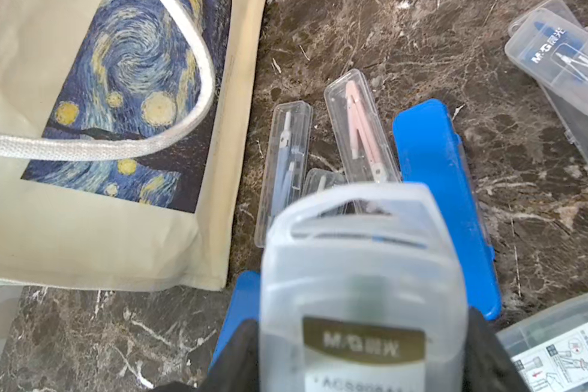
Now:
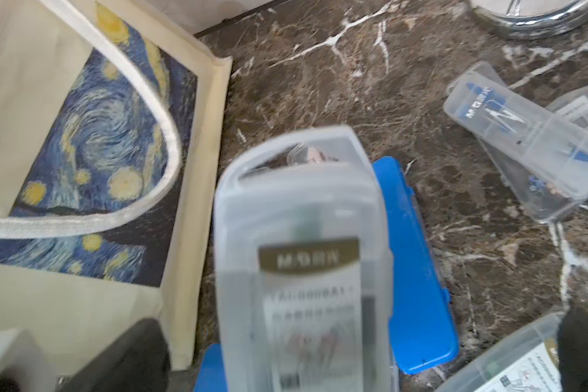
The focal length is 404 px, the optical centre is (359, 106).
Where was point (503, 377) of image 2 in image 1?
[549, 346]
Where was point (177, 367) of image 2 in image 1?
[211, 287]
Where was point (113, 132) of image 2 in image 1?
[144, 55]
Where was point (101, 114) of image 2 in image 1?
[131, 35]
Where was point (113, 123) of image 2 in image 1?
[144, 45]
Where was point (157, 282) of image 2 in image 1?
[192, 208]
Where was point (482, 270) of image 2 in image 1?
[532, 231]
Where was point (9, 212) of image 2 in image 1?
[42, 131]
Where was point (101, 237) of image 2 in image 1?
[136, 161]
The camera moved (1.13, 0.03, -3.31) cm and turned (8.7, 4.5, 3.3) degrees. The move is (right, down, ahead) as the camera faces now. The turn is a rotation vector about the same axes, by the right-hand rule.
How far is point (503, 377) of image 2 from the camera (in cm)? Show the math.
Same point in image 1: (549, 346)
Lens distortion: small, but non-square pixels can throw off triangulation
Estimated depth ≈ 26.0 cm
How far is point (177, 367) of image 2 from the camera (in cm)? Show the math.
Same point in image 1: (211, 287)
Lens distortion: small, but non-square pixels can throw off triangulation
Estimated depth ≈ 40.1 cm
